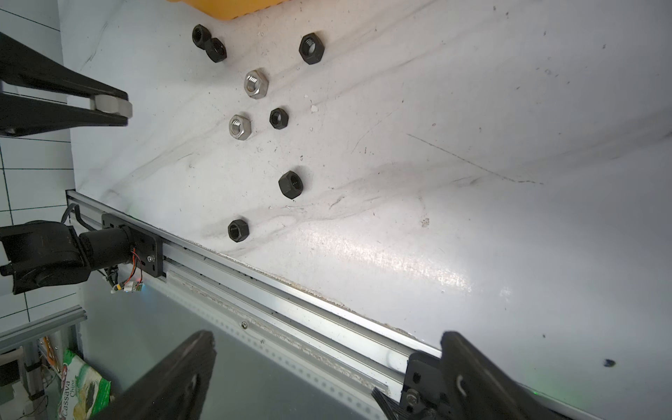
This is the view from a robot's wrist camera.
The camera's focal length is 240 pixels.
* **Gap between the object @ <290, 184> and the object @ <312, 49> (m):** 0.095
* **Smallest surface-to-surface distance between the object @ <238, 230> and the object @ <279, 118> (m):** 0.115
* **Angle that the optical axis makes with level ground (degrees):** 63
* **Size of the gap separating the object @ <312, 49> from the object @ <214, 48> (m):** 0.110
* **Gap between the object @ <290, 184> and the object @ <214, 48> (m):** 0.158
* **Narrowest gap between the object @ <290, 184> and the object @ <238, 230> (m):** 0.085
